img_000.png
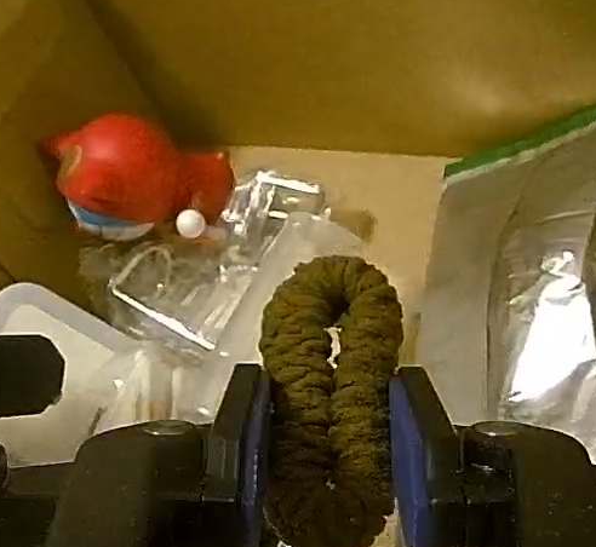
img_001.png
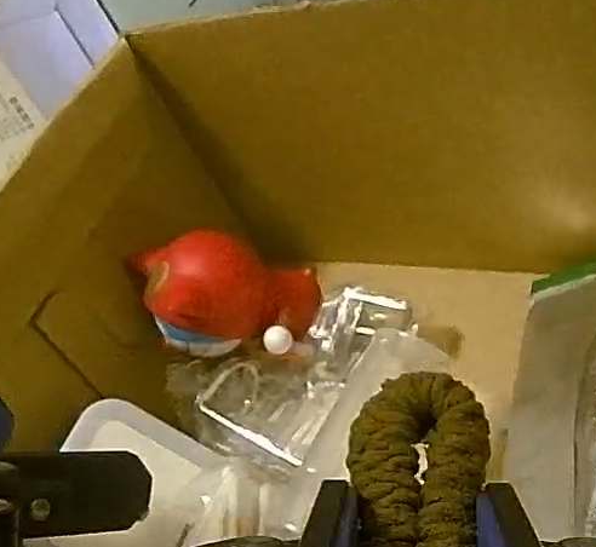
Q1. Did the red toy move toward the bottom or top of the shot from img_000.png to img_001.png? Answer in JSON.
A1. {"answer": "bottom"}

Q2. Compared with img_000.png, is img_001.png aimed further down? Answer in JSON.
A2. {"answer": "no"}

